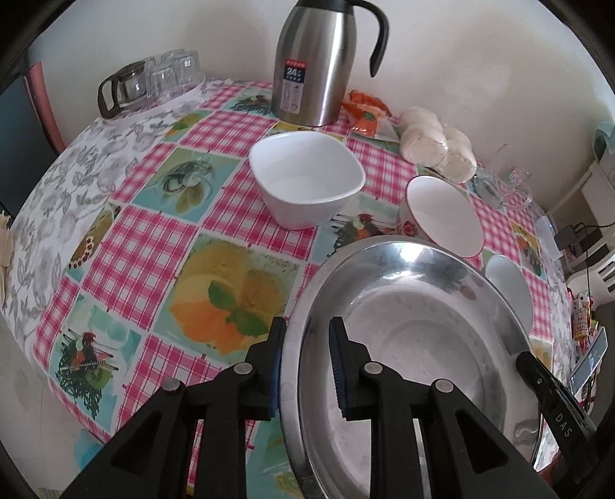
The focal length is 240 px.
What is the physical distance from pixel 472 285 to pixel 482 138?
20.11 inches

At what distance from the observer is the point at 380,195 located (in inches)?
11.77

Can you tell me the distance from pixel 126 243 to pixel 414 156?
431 millimetres

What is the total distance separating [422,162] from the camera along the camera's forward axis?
33.7 centimetres

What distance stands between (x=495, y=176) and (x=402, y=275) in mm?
371

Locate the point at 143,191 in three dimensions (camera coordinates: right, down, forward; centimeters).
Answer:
(-21.8, -9.7, 25.0)

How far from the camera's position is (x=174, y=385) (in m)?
0.062

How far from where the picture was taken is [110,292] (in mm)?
189

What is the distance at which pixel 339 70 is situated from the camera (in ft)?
0.885

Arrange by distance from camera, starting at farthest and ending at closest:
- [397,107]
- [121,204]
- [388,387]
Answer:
[397,107]
[121,204]
[388,387]

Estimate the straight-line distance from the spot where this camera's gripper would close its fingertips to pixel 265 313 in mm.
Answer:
90

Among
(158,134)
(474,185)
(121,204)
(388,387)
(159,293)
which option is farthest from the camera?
(474,185)

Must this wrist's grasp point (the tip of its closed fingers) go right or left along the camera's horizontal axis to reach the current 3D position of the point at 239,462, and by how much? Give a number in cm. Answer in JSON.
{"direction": "left", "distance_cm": 1.6}

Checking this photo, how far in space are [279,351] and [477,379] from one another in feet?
0.566

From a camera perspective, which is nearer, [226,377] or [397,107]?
[226,377]

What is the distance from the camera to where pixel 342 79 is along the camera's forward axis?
291mm

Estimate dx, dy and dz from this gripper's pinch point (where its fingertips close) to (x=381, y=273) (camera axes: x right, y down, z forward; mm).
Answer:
(54, -28, 32)

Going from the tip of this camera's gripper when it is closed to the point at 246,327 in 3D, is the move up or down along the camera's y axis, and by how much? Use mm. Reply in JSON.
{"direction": "down", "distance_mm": 22}

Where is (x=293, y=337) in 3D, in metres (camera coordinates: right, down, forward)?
(-0.006, 0.032, 0.098)

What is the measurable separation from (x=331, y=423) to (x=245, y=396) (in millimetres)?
63

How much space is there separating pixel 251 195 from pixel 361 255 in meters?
0.175

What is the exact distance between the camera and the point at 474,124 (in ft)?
1.286

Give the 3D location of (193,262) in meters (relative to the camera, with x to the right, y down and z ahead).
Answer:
(-0.114, -0.002, 0.221)

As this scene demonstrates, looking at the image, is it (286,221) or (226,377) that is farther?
(286,221)

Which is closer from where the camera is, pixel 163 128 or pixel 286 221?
pixel 286 221

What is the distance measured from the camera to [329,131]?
354 millimetres

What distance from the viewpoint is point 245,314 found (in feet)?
0.683
